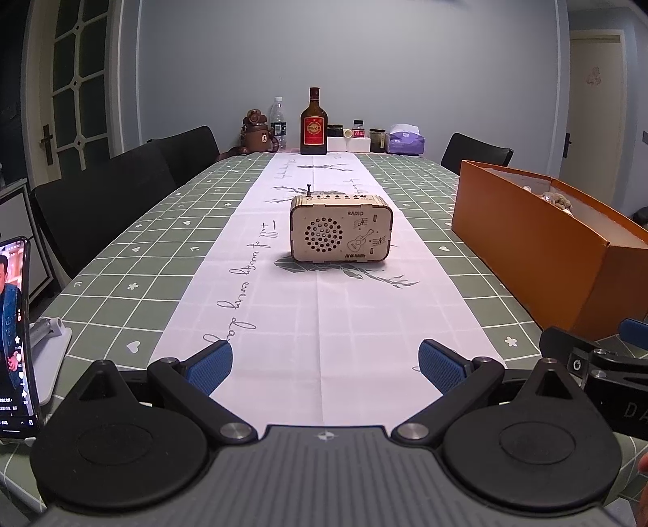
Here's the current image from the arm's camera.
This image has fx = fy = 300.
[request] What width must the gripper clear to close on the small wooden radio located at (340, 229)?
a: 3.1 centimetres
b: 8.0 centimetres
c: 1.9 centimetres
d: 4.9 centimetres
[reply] b: 8.0 centimetres
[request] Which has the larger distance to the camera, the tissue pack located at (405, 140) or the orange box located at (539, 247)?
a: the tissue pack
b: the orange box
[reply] a: the tissue pack
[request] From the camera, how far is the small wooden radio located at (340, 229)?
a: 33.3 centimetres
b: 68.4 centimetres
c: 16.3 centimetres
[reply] a: 33.3 centimetres
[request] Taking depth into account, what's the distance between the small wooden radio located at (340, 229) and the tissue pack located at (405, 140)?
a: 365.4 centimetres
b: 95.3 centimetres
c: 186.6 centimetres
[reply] b: 95.3 centimetres
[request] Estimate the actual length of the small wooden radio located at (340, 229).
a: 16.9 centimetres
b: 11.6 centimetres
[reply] b: 11.6 centimetres
